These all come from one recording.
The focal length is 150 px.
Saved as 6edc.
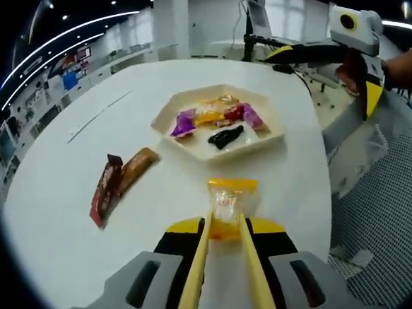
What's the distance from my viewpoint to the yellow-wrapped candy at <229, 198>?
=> The yellow-wrapped candy at <229, 198> sits 5.4 inches from the camera.
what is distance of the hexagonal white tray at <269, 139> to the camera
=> The distance between the lens and the hexagonal white tray at <269, 139> is 7.1 inches.
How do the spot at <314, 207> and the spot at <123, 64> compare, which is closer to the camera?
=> Of the spot at <314, 207> and the spot at <123, 64>, nearest the camera position is the spot at <314, 207>.
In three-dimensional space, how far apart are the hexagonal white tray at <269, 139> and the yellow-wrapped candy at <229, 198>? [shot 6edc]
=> The actual distance between the hexagonal white tray at <269, 139> and the yellow-wrapped candy at <229, 198> is close to 3.8 inches.
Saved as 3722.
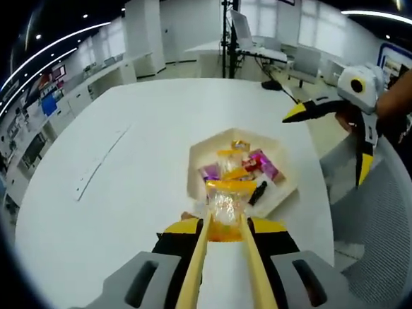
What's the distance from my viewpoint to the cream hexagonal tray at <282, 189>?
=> Along the camera's viewing axis, the cream hexagonal tray at <282, 189> is 9.6 inches out.
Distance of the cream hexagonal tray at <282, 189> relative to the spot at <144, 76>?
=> Measured in 3D, the distance from the spot at <144, 76> to the cream hexagonal tray at <282, 189> is 172.5 inches.
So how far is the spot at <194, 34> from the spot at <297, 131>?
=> A string stretched from the spot at <194, 34> to the spot at <297, 131> would measure 177.3 inches.
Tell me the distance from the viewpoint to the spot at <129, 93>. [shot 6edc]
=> The distance between the lens and the spot at <129, 93> is 17.2 inches.
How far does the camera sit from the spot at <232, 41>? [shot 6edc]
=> Seen from the camera, the spot at <232, 41> lies at a depth of 75.0 inches.
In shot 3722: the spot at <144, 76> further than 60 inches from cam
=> yep
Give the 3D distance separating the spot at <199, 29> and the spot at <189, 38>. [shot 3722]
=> A straight line from the spot at <199, 29> to the spot at <189, 38> would be 16.8 inches long.
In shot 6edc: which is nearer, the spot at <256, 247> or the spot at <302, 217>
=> Between the spot at <256, 247> and the spot at <302, 217>, the one more in the foreground is the spot at <256, 247>.
